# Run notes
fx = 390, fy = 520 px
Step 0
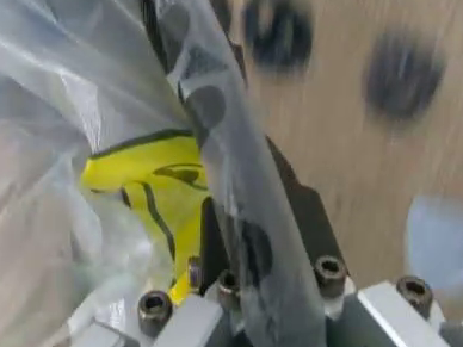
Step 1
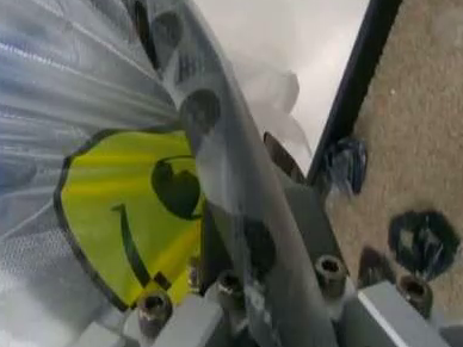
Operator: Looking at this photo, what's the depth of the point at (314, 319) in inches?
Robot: Approximately 3.4 inches
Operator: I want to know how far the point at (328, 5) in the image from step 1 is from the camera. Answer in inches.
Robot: Approximately 18.5 inches
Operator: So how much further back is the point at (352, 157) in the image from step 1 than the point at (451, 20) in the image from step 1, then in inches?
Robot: Approximately 3.3 inches
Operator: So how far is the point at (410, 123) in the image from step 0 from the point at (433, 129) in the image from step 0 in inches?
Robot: Approximately 0.7 inches
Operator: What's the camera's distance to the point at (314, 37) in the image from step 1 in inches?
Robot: Approximately 18.9 inches
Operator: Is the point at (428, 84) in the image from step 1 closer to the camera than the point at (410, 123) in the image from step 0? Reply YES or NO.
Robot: NO
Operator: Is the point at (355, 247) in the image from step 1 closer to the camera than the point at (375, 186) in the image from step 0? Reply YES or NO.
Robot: NO
